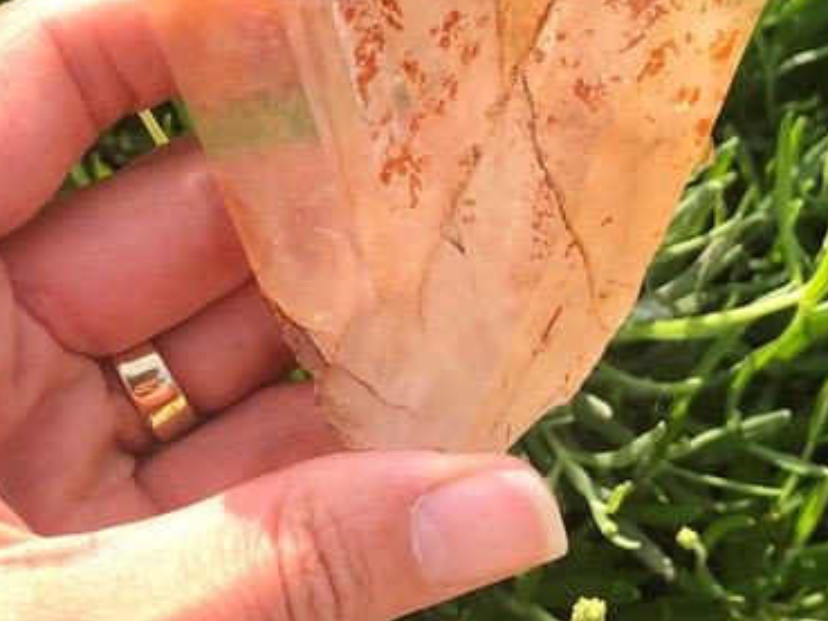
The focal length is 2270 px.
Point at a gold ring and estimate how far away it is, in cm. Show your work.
Pixel: (155, 391)
Endpoints: (129, 348), (182, 436)
Apparent span = sqrt((182 - 129)^2 + (436 - 348)^2) = 103 px
Real span ≈ 1.6 cm
Depth = focal length * real span / apparent span = 2270 * 1.6 / 103 = 35.3 cm
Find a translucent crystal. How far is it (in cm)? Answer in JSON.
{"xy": [438, 88], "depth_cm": 31.3}
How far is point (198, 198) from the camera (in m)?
0.35
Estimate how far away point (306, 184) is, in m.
0.31
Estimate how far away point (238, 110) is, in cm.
31.0
